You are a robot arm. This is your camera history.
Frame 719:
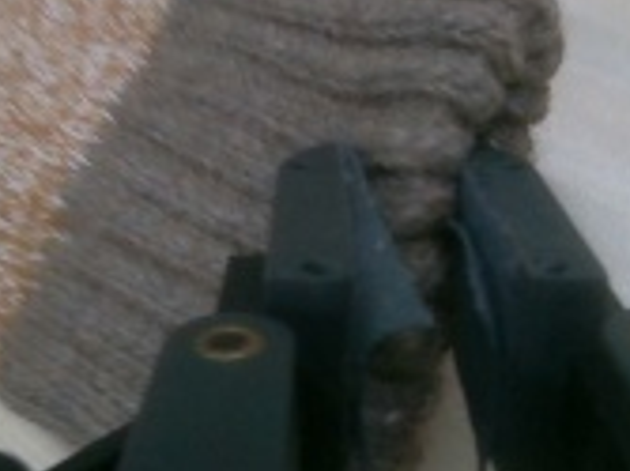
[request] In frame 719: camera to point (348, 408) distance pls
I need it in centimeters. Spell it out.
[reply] eight centimetres
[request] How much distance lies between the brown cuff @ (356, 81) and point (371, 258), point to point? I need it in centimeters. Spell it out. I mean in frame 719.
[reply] three centimetres
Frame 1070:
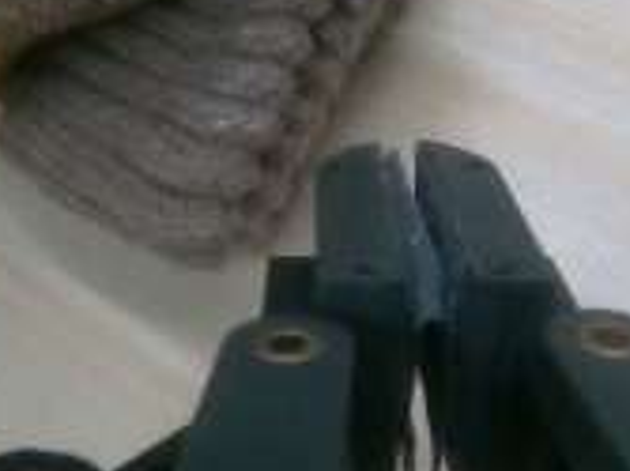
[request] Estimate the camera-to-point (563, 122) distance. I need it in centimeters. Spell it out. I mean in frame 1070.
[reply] sixteen centimetres
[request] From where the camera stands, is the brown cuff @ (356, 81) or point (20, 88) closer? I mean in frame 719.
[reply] the brown cuff @ (356, 81)
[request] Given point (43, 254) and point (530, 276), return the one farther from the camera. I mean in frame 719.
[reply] point (43, 254)
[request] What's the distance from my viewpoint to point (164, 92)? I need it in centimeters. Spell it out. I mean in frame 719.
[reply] thirteen centimetres
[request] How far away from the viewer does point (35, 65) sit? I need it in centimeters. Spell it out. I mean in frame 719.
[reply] fifteen centimetres
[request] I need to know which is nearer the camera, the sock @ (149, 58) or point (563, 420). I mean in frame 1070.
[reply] point (563, 420)
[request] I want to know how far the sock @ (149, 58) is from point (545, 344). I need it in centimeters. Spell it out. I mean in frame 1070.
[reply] eleven centimetres
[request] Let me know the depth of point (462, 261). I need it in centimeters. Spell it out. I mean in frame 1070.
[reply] eight centimetres
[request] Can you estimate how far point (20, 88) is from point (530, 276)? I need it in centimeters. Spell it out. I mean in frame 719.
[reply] eleven centimetres
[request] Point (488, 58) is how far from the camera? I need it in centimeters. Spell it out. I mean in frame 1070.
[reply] seventeen centimetres
